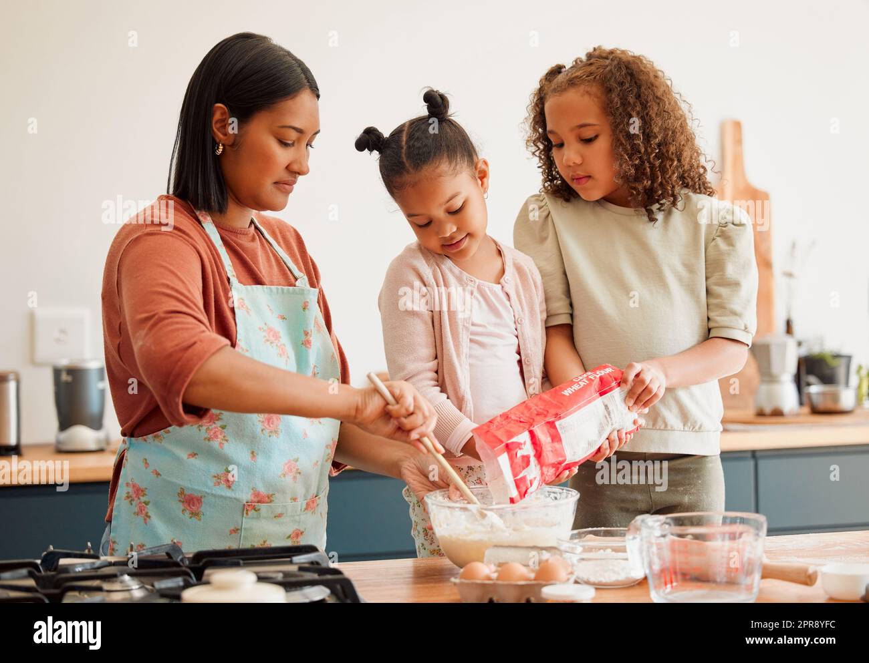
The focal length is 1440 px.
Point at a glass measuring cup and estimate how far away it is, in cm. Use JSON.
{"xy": [700, 555], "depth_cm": 180.7}
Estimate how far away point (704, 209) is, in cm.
251.7
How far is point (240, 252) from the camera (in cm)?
226.1
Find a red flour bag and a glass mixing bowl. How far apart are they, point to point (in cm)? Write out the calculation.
Red flour bag: pixel (552, 432), depth: about 213.0 cm
Glass mixing bowl: pixel (500, 521), depth: about 198.3 cm
Difference across the image: about 14.0 cm
Depth difference = 213.0 - 198.3 = 14.7 cm
Total distance = sqrt(difference across the image^2 + depth difference^2) = sqrt(14.0^2 + 14.7^2) = 20.3 cm
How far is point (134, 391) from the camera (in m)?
2.169
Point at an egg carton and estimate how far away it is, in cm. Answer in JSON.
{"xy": [503, 590], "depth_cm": 179.2}
